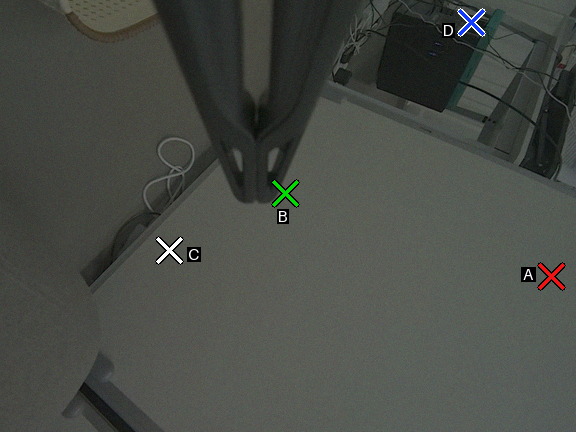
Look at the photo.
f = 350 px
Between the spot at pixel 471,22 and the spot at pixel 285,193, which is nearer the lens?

the spot at pixel 285,193

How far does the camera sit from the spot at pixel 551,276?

~78 centimeters

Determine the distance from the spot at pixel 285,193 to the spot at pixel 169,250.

~32 centimeters

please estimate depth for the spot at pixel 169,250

~77 centimeters

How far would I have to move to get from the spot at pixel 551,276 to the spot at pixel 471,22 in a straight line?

~142 centimeters

